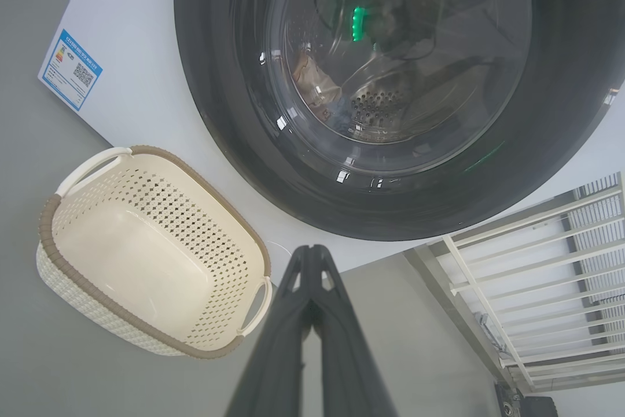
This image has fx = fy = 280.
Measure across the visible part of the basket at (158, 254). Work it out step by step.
Real size ≈ 24.8 cm
Endpoints: (101, 325), (212, 188)
Size in the image = sqrt((212 - 101)^2 + (325 - 188)^2) = 176 px
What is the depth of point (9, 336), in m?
0.311
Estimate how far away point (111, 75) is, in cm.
39.4
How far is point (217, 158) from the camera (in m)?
0.461
